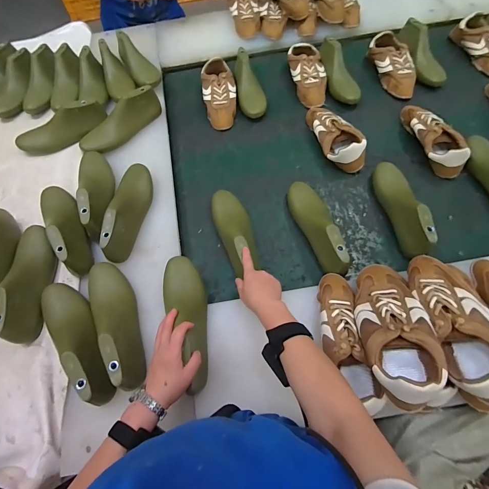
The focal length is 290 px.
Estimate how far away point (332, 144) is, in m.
0.782
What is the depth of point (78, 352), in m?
0.521
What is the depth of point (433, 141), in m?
0.750
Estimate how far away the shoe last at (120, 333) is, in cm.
56.8
